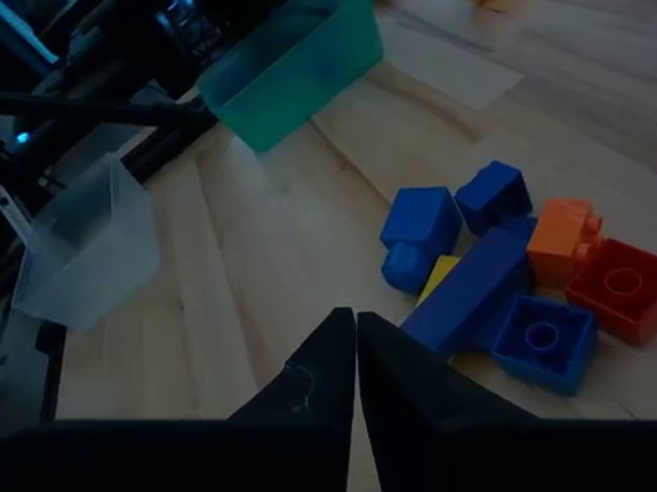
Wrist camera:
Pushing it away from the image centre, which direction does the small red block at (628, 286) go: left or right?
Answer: right
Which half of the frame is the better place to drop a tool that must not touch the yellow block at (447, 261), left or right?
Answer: left
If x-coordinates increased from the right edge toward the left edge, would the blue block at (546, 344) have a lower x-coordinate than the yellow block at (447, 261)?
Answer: yes
